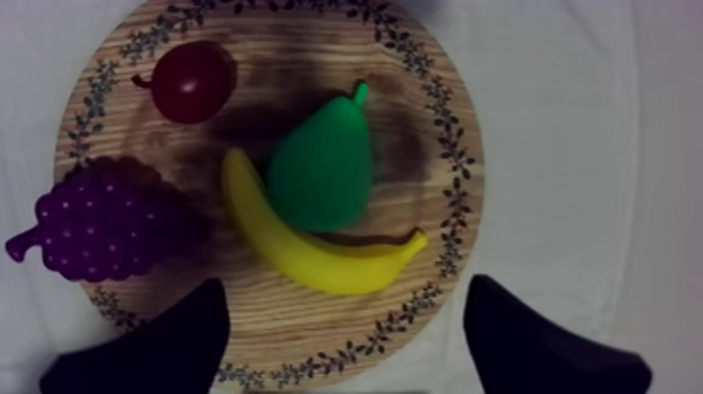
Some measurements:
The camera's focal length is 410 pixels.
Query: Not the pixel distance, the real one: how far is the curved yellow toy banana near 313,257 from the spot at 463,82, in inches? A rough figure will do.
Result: That's roughly 7 inches.
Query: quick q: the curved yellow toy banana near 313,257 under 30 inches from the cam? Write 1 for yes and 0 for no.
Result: 1
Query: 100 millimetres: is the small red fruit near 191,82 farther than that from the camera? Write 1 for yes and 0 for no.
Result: 1
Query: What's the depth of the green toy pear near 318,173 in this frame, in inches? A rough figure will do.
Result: Looks like 9 inches.
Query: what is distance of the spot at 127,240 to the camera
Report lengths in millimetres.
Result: Somewhere near 213 millimetres.
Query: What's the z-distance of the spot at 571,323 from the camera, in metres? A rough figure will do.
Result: About 0.38 metres from the camera.
